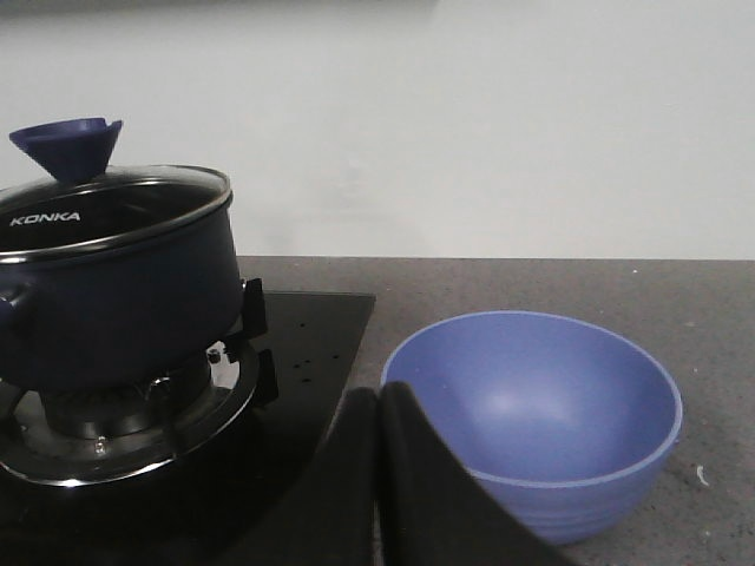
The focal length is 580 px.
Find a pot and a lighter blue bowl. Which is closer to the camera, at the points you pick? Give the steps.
Pot: pixel (112, 290), depth ≈ 30.8 cm
Lighter blue bowl: pixel (536, 412), depth ≈ 36.5 cm
Depths: 30.8 < 36.5
Closer to the camera: pot
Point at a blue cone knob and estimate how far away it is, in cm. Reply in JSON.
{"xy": [69, 145], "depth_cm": 33.8}
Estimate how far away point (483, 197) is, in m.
0.62
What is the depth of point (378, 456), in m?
0.09
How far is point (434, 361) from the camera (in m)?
0.36
